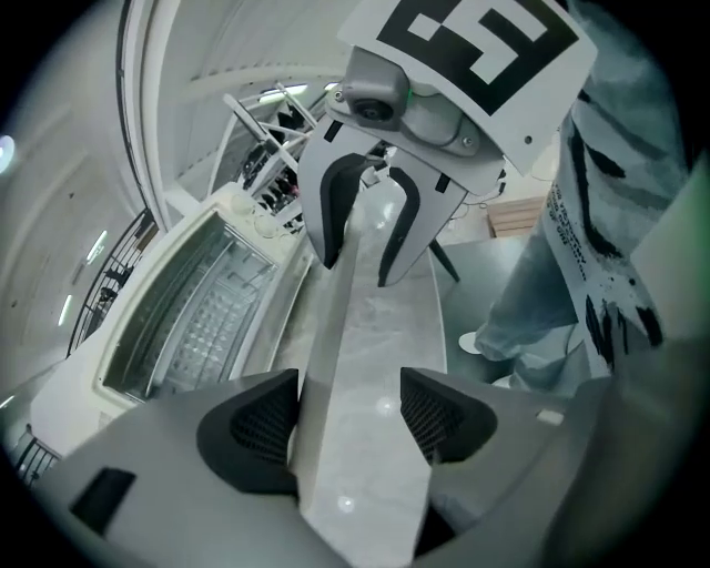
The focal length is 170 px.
How far from point x=315, y=186 is the marble table @ x=383, y=334? Tell me briefly. Answer: About 17.1 centimeters.
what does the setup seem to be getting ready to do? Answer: maybe something with the toaster oven, but it's not clear
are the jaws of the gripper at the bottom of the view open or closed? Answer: open
What's the camera depth reading for the marble table @ x=383, y=334? Tell me briefly. Answer: Looks like 19.8 centimeters.
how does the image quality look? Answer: it's a wide fisheye view with dark corners, a cool greenish tint and slightly soft detail.
